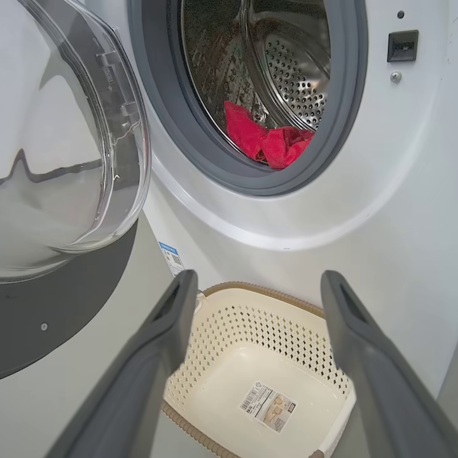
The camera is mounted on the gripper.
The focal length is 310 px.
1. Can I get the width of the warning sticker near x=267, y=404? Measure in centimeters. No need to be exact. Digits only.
5
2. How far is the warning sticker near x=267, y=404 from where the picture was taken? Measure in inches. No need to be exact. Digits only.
19
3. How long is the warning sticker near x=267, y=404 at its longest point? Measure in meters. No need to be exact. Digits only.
0.07
